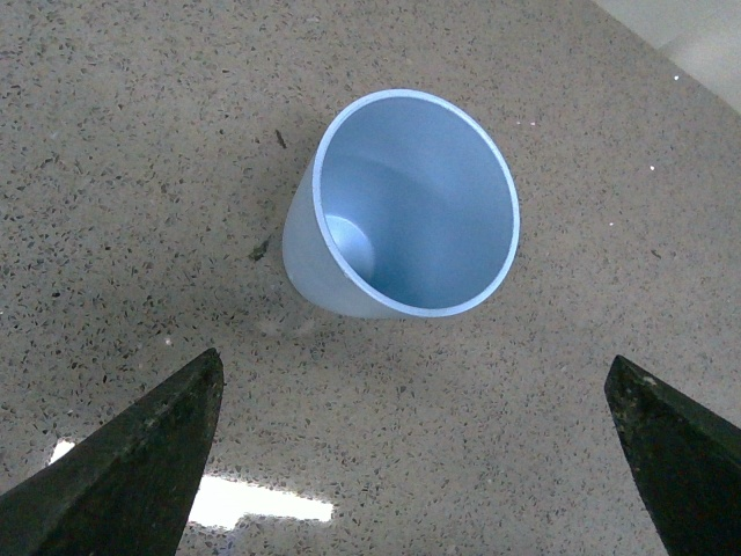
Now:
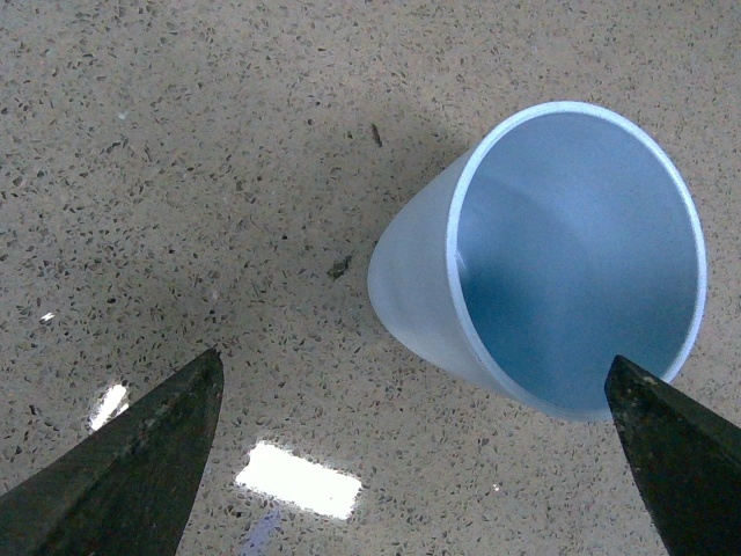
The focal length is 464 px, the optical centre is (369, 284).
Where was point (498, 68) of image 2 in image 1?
[380, 78]
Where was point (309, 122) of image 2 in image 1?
[221, 131]
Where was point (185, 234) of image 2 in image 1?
[119, 233]
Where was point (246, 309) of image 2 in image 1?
[179, 293]
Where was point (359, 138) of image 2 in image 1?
[265, 142]
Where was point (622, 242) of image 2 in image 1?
[468, 196]
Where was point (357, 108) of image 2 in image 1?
[261, 118]
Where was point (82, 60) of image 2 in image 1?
[11, 91]
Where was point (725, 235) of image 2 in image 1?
[587, 202]
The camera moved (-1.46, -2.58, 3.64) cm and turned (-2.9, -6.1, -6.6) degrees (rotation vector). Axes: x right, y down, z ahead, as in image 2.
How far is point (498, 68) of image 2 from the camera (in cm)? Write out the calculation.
Match in image 1: (380, 78)
Lens distortion: small
With the camera's turn undone = (380, 78) rotated by (2.9, 6.1, 6.6) degrees = (456, 52)
Parallax in x = 456 - 498 = -42 px
Pixels from centre = 456 - 369 = 87 px
Depth = (focal length * move right - pixels from centre * move ahead) / parallax = (464 * (-1.46) - 87 * 3.64) / (-42) = (-677.44 - 316.68) / (-42) = -994.12 / (-42) = 23.7 cm
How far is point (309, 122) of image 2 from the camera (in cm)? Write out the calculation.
Match in image 1: (221, 131)
Lens distortion: small
With the camera's turn undone = (221, 131) rotated by (2.9, 6.1, 6.6) degrees = (291, 96)
Parallax in y = 96 - 122 = -26 px
Pixels from centre = 96 - 284 = -188 px
Depth = (focal length * move down - pixels from centre * move ahead) / parallax = (464 * (-2.58) - (-188) * 3.64) / (-26) = (-1197.12 - (-684.32)) / (-26) = -512.8 / (-26) = 19.7 cm
